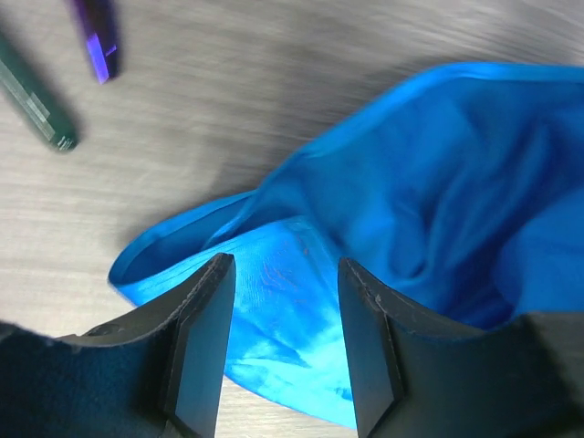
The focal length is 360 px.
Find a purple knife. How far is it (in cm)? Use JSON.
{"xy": [96, 15], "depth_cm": 15.0}
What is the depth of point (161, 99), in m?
0.174
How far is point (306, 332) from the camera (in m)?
0.204
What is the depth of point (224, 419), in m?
0.301
